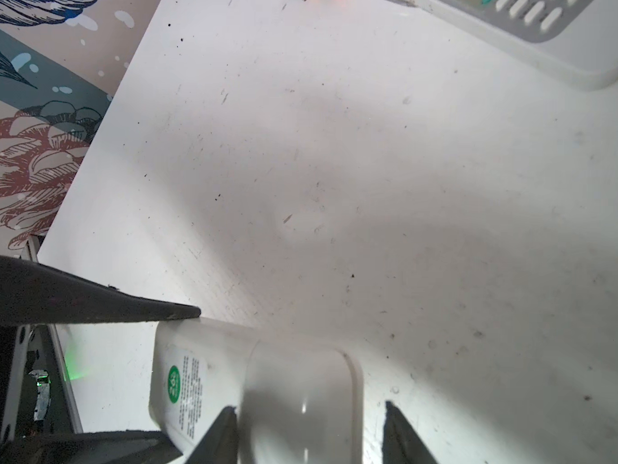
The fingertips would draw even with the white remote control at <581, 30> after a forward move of 9.7 cm.
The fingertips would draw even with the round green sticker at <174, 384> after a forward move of 3.5 cm.
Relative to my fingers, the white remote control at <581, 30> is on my right.
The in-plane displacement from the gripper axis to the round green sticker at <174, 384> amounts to 6.1 cm to the left and 2.5 cm down.
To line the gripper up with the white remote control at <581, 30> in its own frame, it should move 12.1 cm to the right and 10.8 cm up.
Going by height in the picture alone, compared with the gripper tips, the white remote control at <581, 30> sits higher.
